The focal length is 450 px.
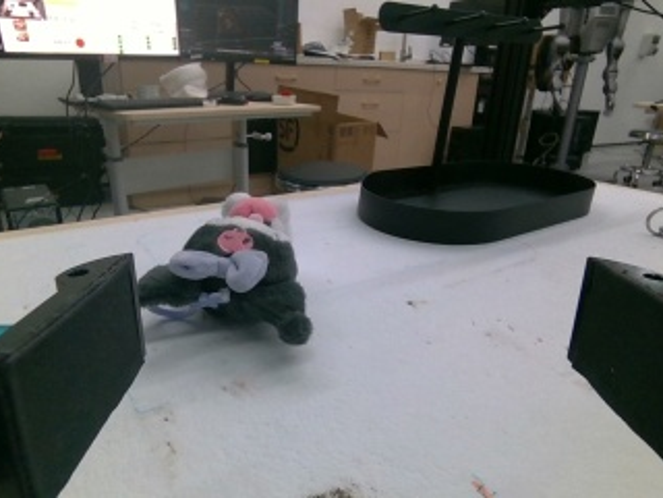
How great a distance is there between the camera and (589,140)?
3866 mm

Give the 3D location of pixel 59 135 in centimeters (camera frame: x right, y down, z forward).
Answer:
(-137.5, -57.0, 218.3)

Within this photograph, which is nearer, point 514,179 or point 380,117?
point 514,179

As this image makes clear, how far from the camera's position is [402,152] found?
9.983 feet

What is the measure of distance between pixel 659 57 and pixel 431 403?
4.903m

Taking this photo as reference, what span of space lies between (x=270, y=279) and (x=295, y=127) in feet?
7.189

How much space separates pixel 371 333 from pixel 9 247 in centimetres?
28.8

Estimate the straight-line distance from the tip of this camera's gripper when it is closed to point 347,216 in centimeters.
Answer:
33.8

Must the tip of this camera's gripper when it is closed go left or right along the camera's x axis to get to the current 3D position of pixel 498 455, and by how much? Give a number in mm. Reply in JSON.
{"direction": "right", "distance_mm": 58}

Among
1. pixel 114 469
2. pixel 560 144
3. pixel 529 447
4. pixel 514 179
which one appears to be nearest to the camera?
pixel 114 469

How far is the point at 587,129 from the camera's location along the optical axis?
3842 millimetres

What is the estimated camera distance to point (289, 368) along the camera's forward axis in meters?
0.216

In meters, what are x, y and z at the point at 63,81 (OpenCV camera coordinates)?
(-1.542, -0.959, 2.483)

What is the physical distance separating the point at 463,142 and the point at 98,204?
6.848ft

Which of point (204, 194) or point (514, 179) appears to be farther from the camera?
point (204, 194)

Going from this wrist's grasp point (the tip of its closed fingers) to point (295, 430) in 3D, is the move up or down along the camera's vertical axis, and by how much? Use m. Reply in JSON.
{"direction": "down", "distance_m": 0.066}

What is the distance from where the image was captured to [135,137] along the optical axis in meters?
1.993

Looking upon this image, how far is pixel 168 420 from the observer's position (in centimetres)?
17.9

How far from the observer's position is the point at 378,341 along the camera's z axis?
0.796 ft

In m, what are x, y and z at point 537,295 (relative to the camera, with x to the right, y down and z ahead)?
(0.137, 0.031, 0.306)

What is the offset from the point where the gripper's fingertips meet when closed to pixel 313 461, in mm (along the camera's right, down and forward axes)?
(-12, 72, 52)

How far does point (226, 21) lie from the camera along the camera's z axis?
1.750 metres

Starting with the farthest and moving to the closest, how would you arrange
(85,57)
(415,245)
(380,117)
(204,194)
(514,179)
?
(380,117), (204,194), (85,57), (514,179), (415,245)

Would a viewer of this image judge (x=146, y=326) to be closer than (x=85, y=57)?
Yes

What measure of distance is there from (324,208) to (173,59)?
148.1cm

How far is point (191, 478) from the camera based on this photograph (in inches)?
6.07

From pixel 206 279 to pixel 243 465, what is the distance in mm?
96
